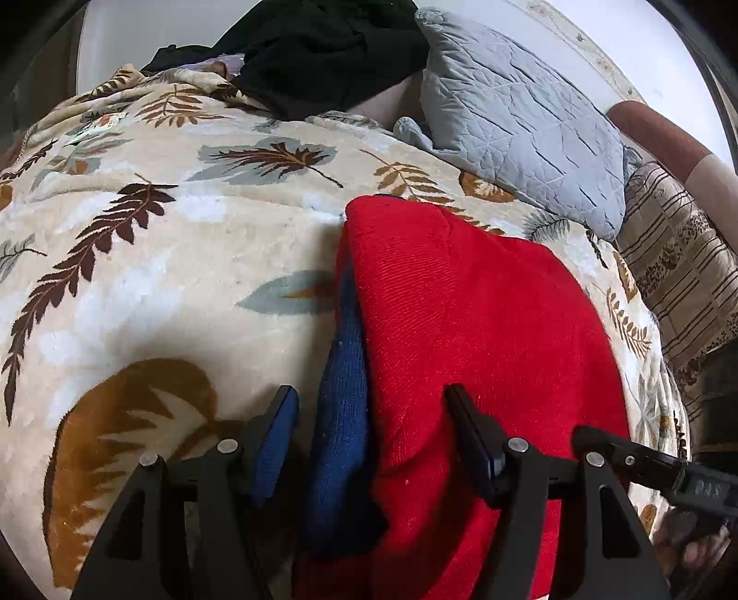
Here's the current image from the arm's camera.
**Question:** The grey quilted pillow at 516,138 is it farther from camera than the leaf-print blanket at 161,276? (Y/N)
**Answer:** Y.

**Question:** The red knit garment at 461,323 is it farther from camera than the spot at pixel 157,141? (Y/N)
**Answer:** N.

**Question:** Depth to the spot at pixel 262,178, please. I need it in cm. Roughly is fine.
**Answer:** 21 centimeters.

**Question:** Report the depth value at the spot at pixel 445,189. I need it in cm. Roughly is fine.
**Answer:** 33 centimeters.

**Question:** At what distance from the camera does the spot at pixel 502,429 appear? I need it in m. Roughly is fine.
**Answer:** 0.08 meters.

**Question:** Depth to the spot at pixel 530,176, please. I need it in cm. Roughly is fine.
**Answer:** 36 centimeters.

